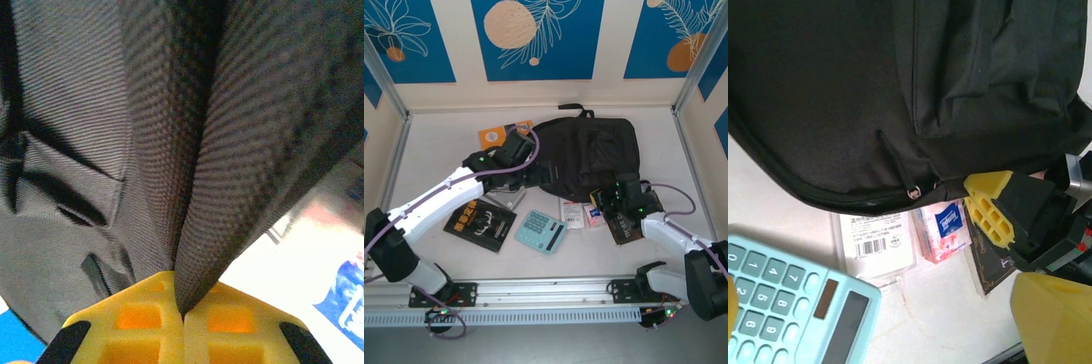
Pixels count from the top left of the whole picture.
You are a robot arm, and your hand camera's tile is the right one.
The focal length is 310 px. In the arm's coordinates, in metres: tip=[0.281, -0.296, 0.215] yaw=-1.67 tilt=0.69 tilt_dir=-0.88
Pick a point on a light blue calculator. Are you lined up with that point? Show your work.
Light blue calculator: pixel (788, 304)
Where the gripper would land if it went straight down: (758, 219)
Offset right in the picture ≈ 0.020 m
Offset up in the picture ≈ -0.070 m
Picture right, in the arm's axes = (cos(yaw), sin(yaw)) = (cos(-1.67), sin(-1.67)) = (-0.099, -0.995)
Picture up, in the arm's axes = (-sin(yaw), cos(yaw)) = (0.995, -0.099)
Move = offset right × picture right + offset up × picture up = 0.020 × (-0.099, -0.995) + (-0.070) × (0.995, -0.099) = (-0.072, -0.013) m
Target = tip + move = (0.281, -0.296) + (-0.072, -0.013) = (0.209, -0.309) m
Length of the move = √((-0.072)² + (-0.013)²) = 0.073 m
Lined up (within 0.02 m)? 0.073 ≥ 0.02, so no
